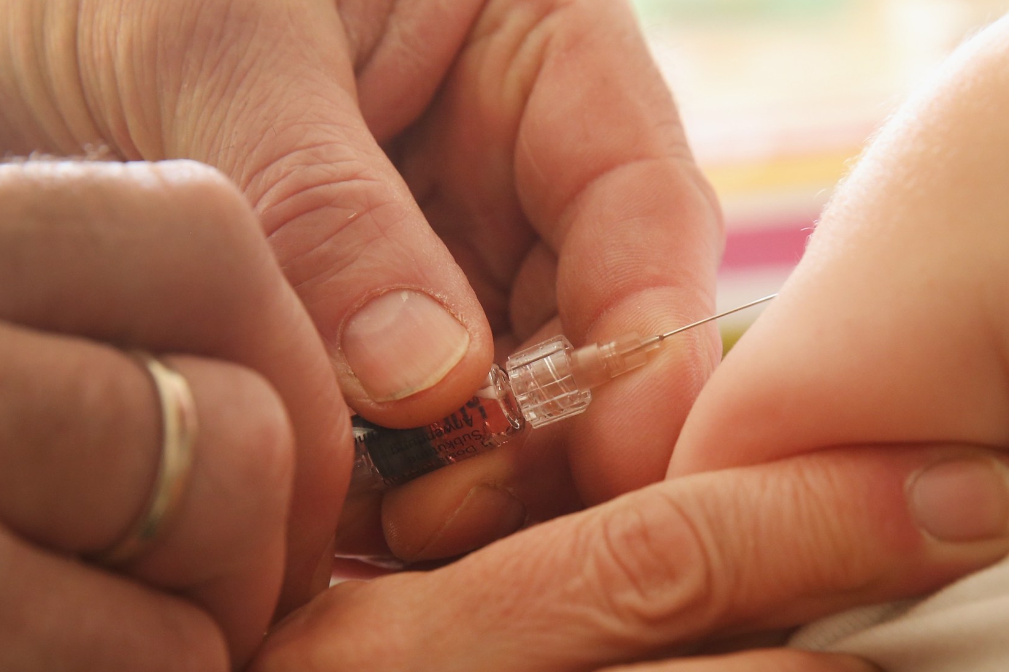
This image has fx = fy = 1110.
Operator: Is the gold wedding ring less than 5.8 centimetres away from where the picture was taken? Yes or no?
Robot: No.
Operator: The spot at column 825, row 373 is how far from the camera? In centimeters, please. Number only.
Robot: 14.2
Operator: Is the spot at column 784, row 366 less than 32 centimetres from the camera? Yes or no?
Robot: Yes.
